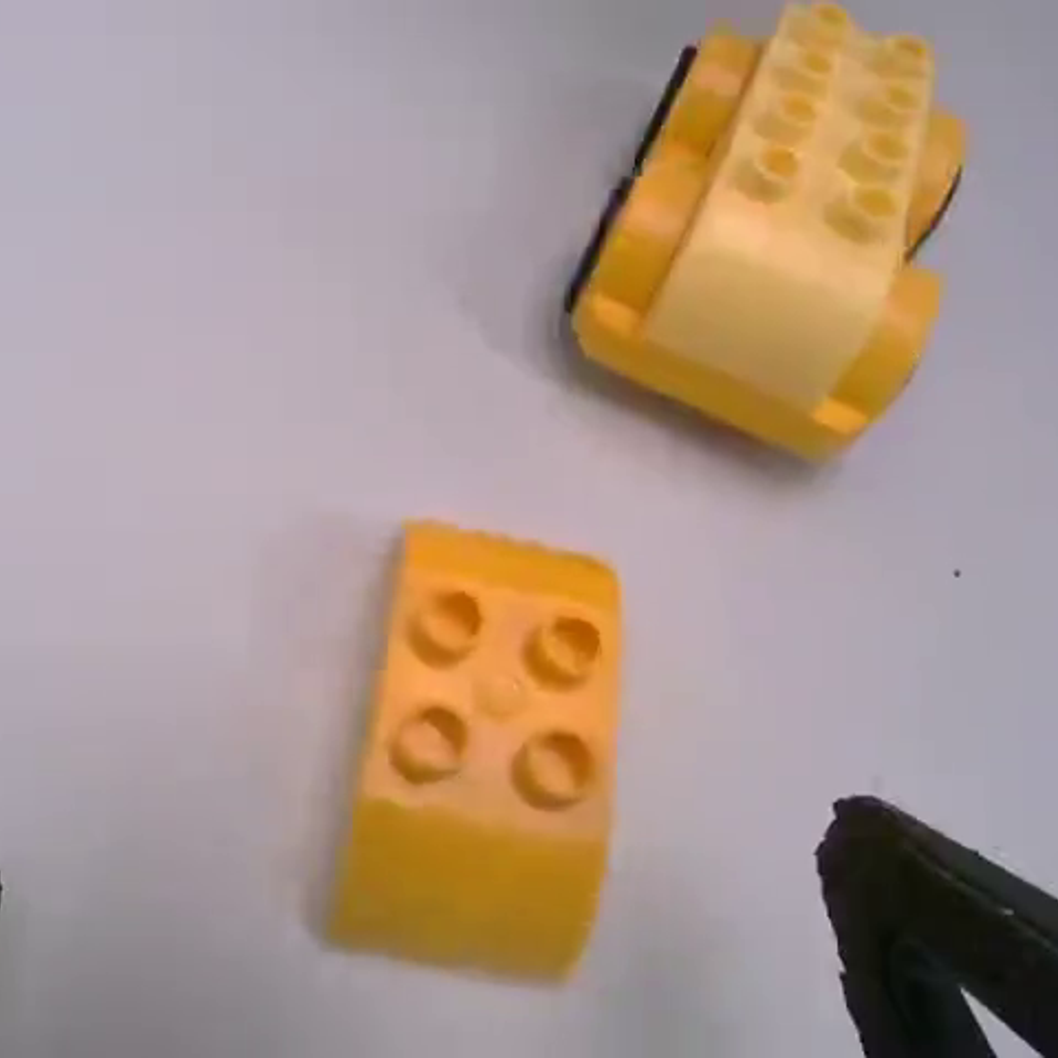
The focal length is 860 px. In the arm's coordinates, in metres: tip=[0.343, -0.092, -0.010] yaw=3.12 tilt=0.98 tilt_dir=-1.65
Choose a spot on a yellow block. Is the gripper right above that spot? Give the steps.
Yellow block: pixel (472, 854)
Going straight down, the gripper lands at: (403, 867)
Offset right in the picture: about 0.008 m
Offset up in the picture: about 0.002 m
Picture right, in the arm's axes = (cos(yaw), sin(yaw)) = (cos(3.12), sin(3.12)) = (-1.000, 0.022)
Picture up, in the arm's axes = (-sin(yaw), cos(yaw)) = (-0.022, -1.000)
Move = offset right * picture right + offset up * picture up = 0.008 * (-1.000, 0.022) + 0.002 * (-0.022, -1.000) = (-0.008, -0.002) m
New position = tip + move = (0.343, -0.092) + (-0.008, -0.002) = (0.335, -0.094) m
Length of the move = sqrt((-0.008)^2 + (-0.002)^2) = 0.008 m
Lined up (within 0.02 m)? 0.008 < 0.02, so yes
